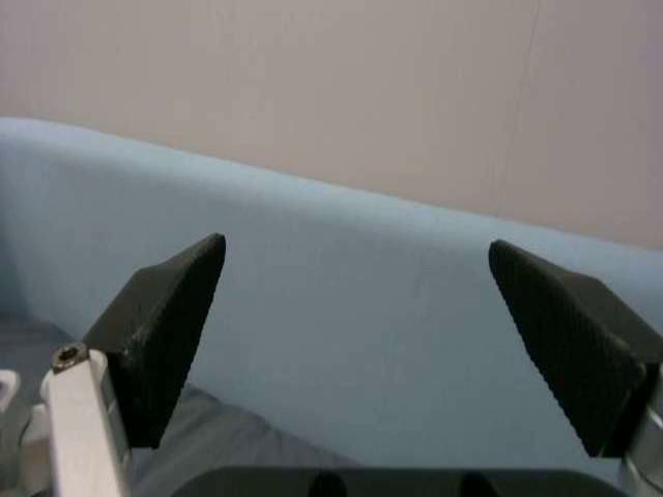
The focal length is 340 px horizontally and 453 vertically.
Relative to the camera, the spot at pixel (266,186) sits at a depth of 25 inches.
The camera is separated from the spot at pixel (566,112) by 23 inches.
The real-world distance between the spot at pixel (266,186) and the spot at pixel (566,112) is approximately 22 inches.
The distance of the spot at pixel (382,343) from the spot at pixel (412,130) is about 13 inches.
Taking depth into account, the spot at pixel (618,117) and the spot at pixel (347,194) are 19 inches apart.
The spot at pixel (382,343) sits 24 inches from the camera.
